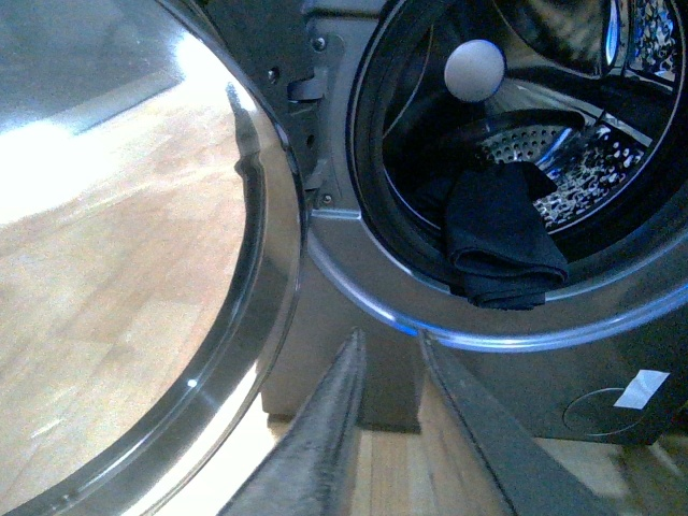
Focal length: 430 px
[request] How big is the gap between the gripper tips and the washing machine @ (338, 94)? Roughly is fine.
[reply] About 334 millimetres.
